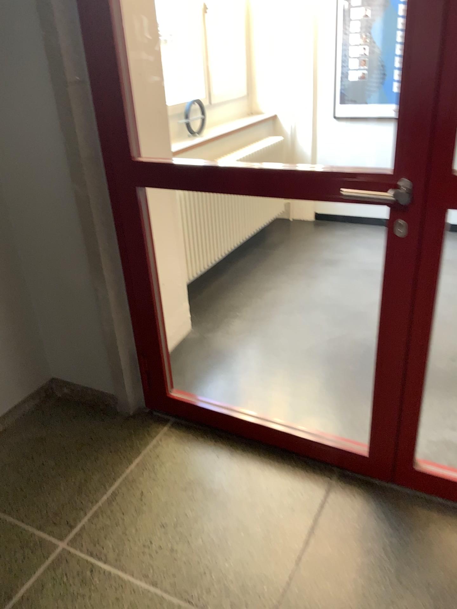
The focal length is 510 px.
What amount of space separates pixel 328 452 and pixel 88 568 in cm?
90

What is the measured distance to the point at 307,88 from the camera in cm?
398

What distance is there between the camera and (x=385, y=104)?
376 cm

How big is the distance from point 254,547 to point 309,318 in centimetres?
152

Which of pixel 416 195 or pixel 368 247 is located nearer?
pixel 416 195

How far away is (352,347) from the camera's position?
265 centimetres

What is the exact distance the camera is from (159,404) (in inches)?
87.0

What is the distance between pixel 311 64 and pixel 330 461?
3145 mm

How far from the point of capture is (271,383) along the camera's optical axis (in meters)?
2.40

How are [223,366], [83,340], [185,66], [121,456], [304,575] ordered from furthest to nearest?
[185,66] > [223,366] > [83,340] > [121,456] > [304,575]

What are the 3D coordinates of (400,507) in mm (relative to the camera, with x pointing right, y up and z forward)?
(579, -693, 1729)

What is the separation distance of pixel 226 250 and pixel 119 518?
2058 millimetres

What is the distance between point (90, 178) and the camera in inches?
70.0

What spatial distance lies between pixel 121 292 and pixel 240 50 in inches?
110

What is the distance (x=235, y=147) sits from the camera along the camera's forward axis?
372 centimetres

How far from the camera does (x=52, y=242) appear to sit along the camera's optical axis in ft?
6.71

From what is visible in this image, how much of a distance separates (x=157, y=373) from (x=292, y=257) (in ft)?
6.20

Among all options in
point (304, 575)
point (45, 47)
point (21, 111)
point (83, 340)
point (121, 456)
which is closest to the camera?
point (304, 575)

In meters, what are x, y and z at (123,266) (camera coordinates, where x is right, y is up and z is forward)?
(-0.41, 0.14, 1.96)

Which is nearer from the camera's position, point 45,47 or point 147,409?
point 45,47

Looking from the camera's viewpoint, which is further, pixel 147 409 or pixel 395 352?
pixel 147 409

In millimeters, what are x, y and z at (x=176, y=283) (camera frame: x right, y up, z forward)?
(-281, 103, 2680)

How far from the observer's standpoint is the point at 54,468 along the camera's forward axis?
6.54ft
